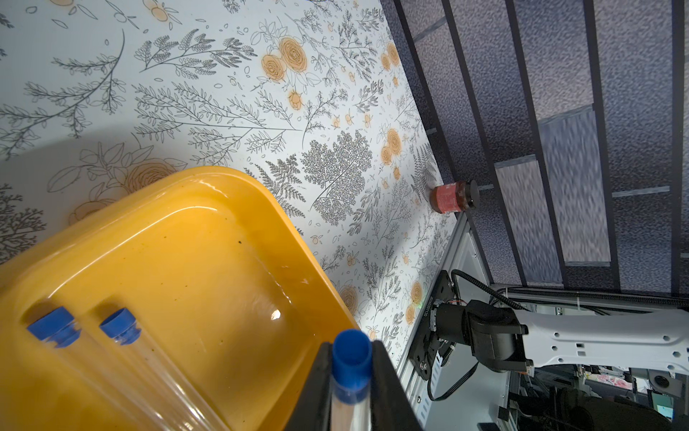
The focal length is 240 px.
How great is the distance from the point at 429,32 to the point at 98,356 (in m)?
0.641

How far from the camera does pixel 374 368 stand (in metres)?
0.077

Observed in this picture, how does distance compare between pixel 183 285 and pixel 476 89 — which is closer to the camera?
pixel 183 285

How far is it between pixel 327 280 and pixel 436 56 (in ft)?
1.678

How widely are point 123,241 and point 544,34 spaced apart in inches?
24.58

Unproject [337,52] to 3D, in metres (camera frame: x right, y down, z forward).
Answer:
(-0.015, -0.226, 0.361)

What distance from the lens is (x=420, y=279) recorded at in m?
0.462

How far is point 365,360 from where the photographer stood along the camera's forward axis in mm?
81

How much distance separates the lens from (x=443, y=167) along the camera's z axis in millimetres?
616

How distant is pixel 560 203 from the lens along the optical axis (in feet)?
1.747

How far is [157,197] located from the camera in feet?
0.472

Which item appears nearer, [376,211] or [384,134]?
[376,211]

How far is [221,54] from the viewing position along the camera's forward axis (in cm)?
23.8

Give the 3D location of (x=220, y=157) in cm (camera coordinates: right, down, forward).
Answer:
(-12.0, -5.0, 22.7)

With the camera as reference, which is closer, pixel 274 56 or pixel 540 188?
pixel 274 56

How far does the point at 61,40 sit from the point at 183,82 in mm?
69

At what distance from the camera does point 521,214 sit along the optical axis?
0.592 metres
